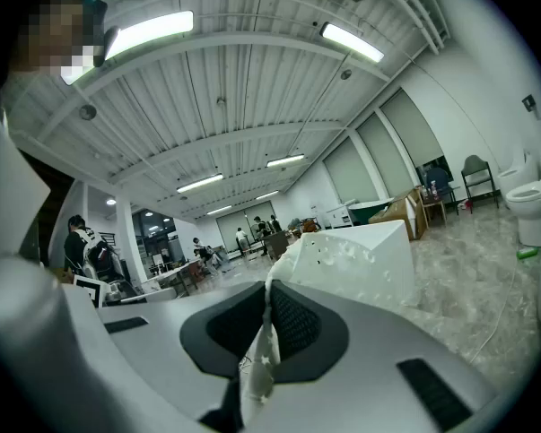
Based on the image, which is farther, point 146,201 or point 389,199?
point 146,201

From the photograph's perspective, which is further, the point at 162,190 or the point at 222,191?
the point at 222,191

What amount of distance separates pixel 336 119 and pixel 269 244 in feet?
12.678

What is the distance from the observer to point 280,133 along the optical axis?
266.8 cm

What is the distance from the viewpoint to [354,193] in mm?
3931

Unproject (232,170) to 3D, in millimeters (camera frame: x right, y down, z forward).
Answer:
(-1153, -1401, 3959)

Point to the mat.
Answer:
(353, 262)

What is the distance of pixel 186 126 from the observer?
181.4 centimetres

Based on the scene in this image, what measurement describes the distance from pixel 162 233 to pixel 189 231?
1.175 metres

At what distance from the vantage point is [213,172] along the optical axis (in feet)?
11.795

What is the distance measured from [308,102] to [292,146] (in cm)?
130.6

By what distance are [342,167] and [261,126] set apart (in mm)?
2978

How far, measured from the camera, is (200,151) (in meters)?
2.282

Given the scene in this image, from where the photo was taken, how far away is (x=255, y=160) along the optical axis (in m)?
3.827

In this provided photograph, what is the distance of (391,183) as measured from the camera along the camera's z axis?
273.7cm

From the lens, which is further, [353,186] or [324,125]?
[353,186]

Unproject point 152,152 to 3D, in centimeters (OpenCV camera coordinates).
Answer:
(-221.6, -118.9, 192.2)

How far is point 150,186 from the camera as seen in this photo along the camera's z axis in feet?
9.036
